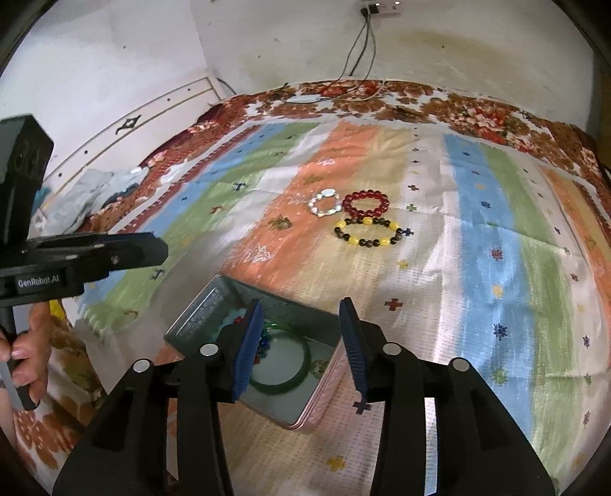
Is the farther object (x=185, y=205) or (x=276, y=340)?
(x=185, y=205)

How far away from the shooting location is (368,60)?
0.74 metres

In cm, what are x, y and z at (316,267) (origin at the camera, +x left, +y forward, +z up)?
(-1.5, 29.4, -2.2)

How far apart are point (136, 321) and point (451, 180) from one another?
57.9cm

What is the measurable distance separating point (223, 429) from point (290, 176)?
1.447ft

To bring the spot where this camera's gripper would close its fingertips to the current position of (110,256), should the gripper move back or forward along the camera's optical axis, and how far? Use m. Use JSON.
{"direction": "back", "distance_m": 0.027}

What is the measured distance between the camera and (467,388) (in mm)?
51

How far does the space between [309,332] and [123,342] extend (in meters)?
0.26

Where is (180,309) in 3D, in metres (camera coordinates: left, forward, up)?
(0.161, 0.269, -0.078)

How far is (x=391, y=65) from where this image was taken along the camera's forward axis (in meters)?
0.72

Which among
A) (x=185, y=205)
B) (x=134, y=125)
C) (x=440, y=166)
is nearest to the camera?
(x=440, y=166)

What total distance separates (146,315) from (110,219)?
42.2cm

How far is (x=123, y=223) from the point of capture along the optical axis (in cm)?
46.4

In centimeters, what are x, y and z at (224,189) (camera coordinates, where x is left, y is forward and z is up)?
(17.1, 47.1, 13.0)

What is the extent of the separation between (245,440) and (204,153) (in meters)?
0.76

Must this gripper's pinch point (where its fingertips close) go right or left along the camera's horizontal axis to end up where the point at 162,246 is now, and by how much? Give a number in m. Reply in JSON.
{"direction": "left", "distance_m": 0.095}

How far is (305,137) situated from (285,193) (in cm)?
26.7

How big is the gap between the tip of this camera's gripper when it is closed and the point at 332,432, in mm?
123

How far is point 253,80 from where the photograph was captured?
1010mm

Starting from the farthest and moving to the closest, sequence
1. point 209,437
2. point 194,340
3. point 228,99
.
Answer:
point 228,99 > point 194,340 > point 209,437

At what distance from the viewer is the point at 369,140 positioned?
1.739ft

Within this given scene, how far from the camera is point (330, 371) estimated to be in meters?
0.14

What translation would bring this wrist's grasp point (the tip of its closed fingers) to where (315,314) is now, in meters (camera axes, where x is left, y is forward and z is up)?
(-0.008, 0.052, -0.015)

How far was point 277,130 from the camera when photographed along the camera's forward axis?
688mm

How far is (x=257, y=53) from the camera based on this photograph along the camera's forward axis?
87.2 cm

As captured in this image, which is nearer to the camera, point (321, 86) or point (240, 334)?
point (240, 334)

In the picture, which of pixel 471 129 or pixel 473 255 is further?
pixel 471 129
